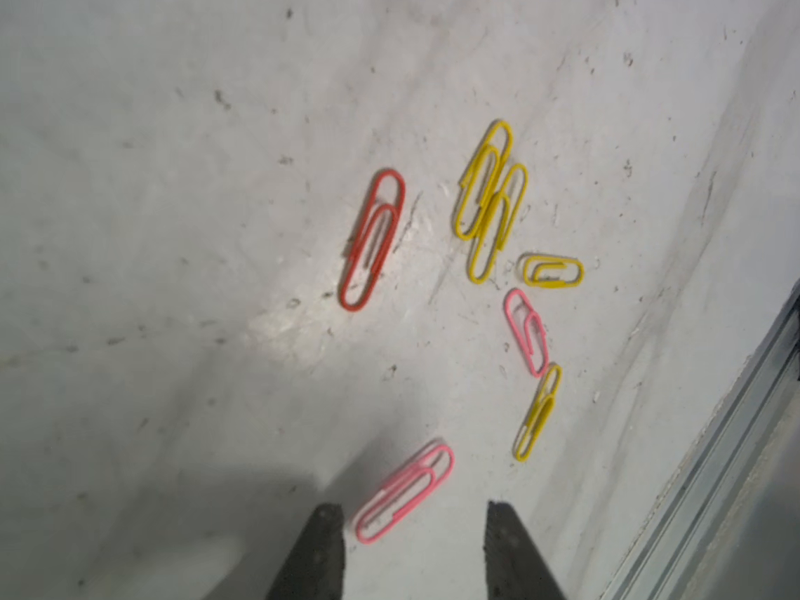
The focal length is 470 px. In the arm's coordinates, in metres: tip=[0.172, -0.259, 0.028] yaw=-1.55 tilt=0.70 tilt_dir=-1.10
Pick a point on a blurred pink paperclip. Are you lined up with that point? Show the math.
Blurred pink paperclip: at (403, 492)
Going straight down, the gripper lands at: (369, 489)
Gap right in the picture: about 0.009 m
Gap up in the picture: about -0.005 m
Picture right, in the arm's axes = (cos(yaw), sin(yaw)) = (cos(-1.55), sin(-1.55)) = (0.021, -1.000)
Picture up, in the arm's axes = (-sin(yaw), cos(yaw)) = (1.000, 0.021)
Move = gap right * picture right + gap up * picture up = 0.009 * (0.021, -1.000) + (-0.005) * (1.000, 0.021) = (-0.005, -0.009) m
New position = tip + move = (0.172, -0.259) + (-0.005, -0.009) = (0.167, -0.268) m
Length of the move = sqrt((-0.005)^2 + (-0.009)^2) = 0.010 m
Lined up (within 0.02 m)? 0.010 < 0.02, so yes
